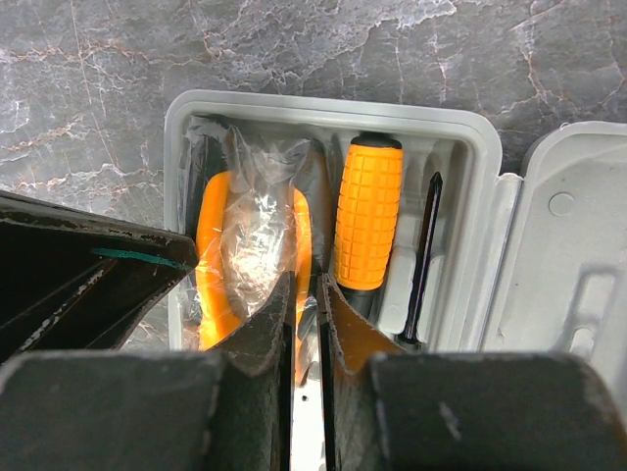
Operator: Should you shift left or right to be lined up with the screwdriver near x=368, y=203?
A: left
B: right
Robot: B
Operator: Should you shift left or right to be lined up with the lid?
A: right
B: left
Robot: A
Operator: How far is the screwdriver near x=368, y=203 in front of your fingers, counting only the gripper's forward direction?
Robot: 0.5 inches
